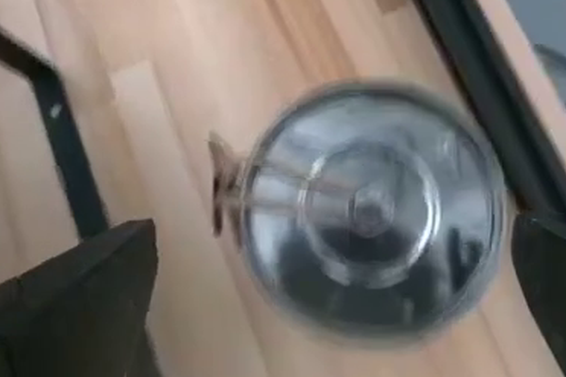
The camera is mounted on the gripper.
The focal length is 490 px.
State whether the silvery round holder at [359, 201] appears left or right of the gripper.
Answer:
Right
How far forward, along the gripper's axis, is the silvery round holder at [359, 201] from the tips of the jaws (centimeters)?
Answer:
4.1 cm
